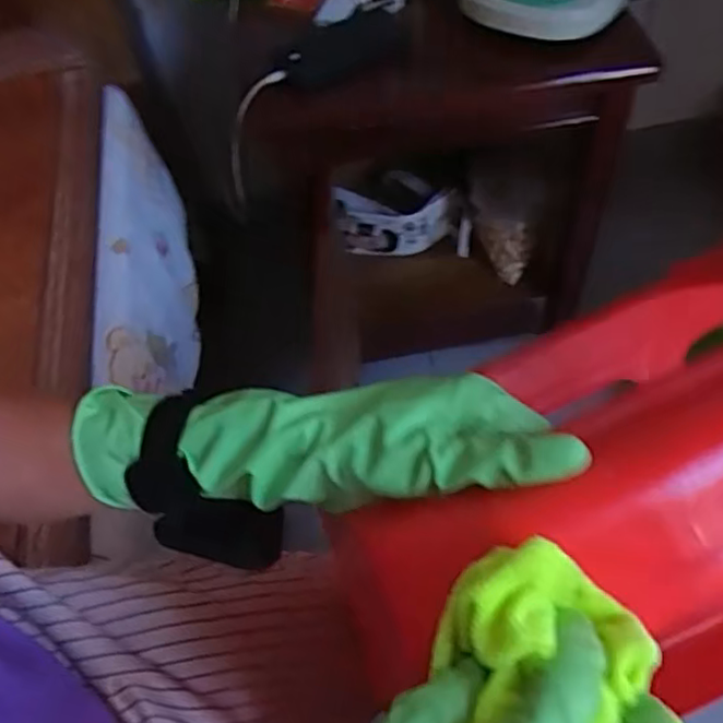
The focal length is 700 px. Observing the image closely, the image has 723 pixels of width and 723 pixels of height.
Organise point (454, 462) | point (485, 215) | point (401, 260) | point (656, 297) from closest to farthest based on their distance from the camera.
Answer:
point (454, 462)
point (656, 297)
point (485, 215)
point (401, 260)

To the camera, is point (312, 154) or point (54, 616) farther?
point (312, 154)

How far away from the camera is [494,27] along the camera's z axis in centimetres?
80.6

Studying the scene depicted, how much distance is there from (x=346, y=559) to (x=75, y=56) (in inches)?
29.25

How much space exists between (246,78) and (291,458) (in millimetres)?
824

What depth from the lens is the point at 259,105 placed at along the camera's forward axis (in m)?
0.828

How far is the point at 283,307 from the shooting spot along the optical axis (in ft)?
3.636

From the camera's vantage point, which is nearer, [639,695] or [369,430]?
[639,695]

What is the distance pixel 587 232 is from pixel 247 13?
0.581 meters

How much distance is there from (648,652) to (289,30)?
855 mm

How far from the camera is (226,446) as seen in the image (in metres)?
0.330

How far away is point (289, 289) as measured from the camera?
1.080 meters

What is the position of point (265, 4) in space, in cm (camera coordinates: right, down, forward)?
(-12.2, -45.6, 88.4)

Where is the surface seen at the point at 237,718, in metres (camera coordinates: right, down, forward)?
(-0.080, 0.230, 0.462)

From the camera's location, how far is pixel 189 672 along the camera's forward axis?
45.6cm

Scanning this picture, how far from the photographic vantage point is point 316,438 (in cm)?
31.9

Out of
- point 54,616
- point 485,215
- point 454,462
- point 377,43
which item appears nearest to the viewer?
point 454,462

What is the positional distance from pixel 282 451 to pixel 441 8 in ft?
2.249

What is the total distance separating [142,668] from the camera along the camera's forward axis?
0.435m

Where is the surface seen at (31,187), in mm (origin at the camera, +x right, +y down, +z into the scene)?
(-419, -222, 896)

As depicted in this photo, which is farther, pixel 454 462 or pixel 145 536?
pixel 145 536

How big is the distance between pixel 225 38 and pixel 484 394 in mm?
837

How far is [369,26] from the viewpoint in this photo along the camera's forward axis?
0.847 metres
